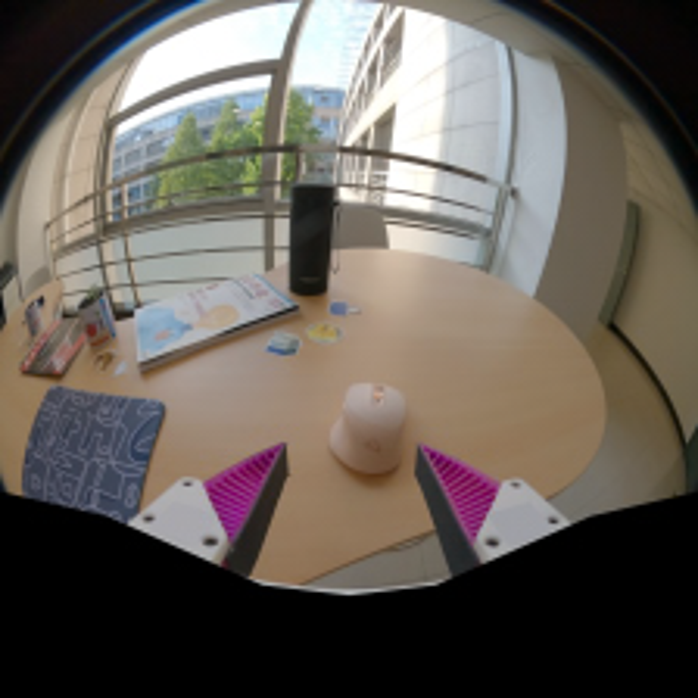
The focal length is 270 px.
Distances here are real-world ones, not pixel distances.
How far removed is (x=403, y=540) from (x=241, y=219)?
1.76 metres

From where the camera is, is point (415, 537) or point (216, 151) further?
point (216, 151)

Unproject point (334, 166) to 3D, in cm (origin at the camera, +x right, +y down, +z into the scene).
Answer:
(-8.5, -107.0, 135.0)

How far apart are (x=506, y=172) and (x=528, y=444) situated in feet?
6.21

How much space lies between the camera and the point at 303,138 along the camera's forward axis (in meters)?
1.36

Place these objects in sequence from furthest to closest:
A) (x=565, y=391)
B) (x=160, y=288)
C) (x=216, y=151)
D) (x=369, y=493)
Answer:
(x=160, y=288) → (x=216, y=151) → (x=565, y=391) → (x=369, y=493)

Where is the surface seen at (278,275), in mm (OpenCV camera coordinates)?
(-159, -163, 588)

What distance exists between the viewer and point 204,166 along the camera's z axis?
122.9cm

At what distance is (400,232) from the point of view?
1704 mm

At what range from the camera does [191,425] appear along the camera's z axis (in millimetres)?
254

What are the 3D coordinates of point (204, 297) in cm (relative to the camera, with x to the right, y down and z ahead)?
(-27.7, -9.7, 46.3)

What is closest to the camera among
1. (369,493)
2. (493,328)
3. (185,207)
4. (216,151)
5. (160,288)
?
(369,493)

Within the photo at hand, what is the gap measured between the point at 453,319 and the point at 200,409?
0.46 m

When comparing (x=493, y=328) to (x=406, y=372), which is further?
(x=493, y=328)

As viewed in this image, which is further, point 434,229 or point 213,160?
point 434,229

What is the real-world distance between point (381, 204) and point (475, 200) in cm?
72.8

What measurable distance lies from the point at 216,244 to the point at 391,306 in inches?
59.62

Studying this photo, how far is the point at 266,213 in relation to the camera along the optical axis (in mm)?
1459

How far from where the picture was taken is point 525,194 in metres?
1.26

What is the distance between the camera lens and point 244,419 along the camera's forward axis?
10.83 inches

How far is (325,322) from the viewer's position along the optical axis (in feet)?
1.47

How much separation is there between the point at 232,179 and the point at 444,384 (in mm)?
1693

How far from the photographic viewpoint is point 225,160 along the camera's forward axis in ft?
4.05
